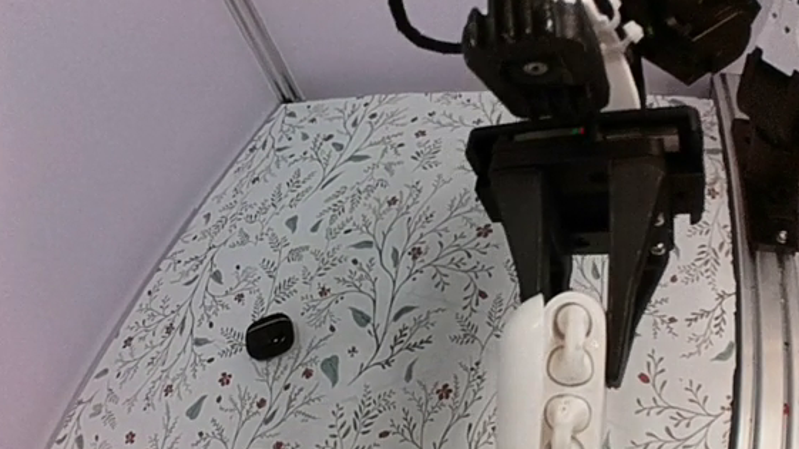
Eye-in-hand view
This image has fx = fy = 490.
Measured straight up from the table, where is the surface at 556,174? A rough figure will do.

About 243 millimeters.

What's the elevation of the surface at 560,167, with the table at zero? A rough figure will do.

About 247 millimeters.

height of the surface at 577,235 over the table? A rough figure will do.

About 201 millimeters.

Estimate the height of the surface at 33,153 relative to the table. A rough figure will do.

About 241 millimeters.

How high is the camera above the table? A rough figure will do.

About 374 millimeters.

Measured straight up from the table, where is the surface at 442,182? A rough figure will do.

About 0 millimeters.

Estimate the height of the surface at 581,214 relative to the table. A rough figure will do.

About 212 millimeters.

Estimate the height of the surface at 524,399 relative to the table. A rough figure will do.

About 229 millimeters.

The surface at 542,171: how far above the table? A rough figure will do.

About 247 millimeters.

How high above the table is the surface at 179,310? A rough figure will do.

About 0 millimeters.

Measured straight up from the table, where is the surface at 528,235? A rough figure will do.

About 237 millimeters.

